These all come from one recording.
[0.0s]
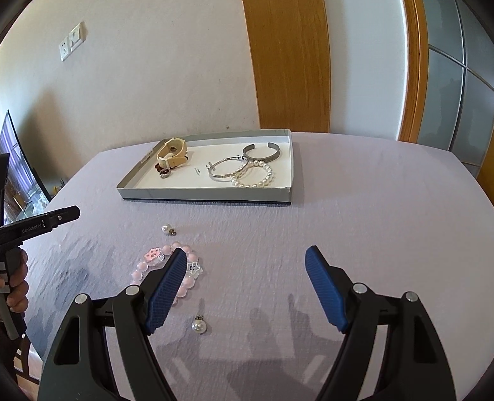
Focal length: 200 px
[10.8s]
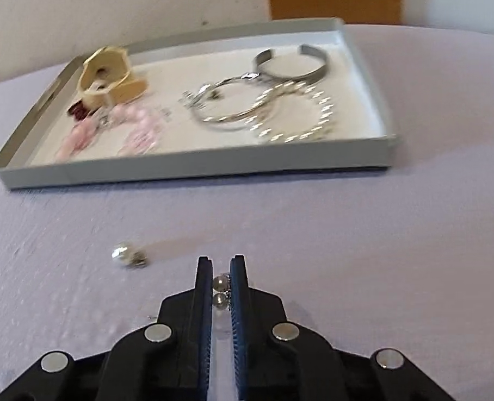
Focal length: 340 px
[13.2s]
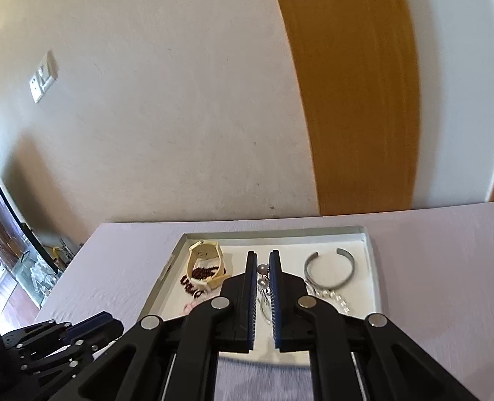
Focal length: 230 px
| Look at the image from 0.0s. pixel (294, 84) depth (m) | 0.349 |
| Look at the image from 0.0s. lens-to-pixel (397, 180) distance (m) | 0.257 |
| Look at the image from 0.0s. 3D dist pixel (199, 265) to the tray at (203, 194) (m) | 0.105 |
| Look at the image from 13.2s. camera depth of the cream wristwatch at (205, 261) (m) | 0.356 |
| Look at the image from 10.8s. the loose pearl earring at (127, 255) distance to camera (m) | 0.174 |
